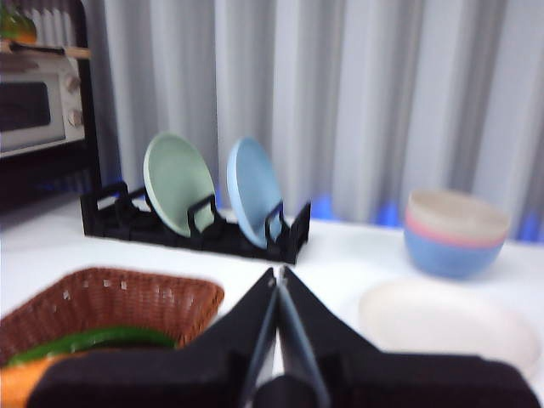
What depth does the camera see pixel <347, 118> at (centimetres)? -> about 78.5 centimetres
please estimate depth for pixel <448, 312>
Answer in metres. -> about 0.518 metres
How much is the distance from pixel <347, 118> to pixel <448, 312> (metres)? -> about 0.426 metres
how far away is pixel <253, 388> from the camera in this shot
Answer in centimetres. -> about 8.1 centimetres
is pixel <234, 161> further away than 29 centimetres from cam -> yes
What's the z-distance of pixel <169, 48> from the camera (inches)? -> about 31.7 inches
